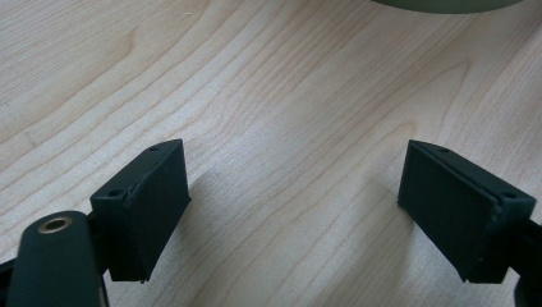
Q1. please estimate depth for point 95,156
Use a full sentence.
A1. Along the camera's viewing axis, point 95,156 is 109 millimeters out.

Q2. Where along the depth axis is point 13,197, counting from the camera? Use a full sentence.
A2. The z-distance from the camera to point 13,197 is 102 millimeters.

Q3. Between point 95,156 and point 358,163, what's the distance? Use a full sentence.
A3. The distance of point 95,156 from point 358,163 is about 104 millimeters.

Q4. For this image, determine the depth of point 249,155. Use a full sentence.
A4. Point 249,155 is at a depth of 109 millimeters.

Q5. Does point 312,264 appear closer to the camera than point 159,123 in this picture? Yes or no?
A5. Yes.

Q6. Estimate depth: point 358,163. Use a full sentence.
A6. The estimated depth of point 358,163 from the camera is 108 millimeters.

